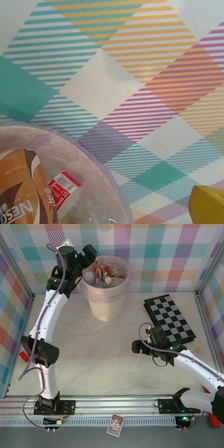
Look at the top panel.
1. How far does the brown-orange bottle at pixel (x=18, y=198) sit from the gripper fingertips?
The distance separating the brown-orange bottle at pixel (x=18, y=198) from the fingertips is 15.6 centimetres.
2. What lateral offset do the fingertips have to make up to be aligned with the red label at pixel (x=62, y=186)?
To line the gripper up with the red label at pixel (x=62, y=186), it needs to move 3.5 centimetres to the left.
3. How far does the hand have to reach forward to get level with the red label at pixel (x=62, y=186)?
Measured along the approach axis, the fingertips are short of the red label at pixel (x=62, y=186) by 15.7 centimetres.
